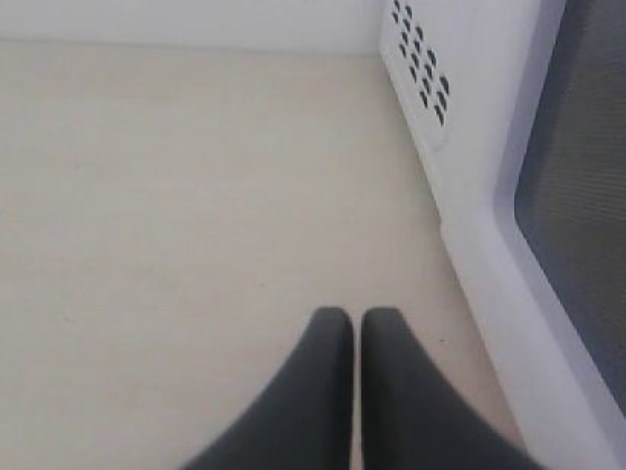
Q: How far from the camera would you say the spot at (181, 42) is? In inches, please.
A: 24.5 inches, roughly.
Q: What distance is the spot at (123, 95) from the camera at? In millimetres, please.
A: I'd say 560 millimetres.
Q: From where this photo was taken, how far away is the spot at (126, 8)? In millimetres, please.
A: Close to 599 millimetres.
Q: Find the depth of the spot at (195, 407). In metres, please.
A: Its depth is about 0.337 metres.
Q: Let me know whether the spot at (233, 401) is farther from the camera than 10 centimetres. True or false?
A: true
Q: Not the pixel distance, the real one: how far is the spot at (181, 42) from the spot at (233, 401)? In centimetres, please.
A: It comes to 37.3 centimetres.
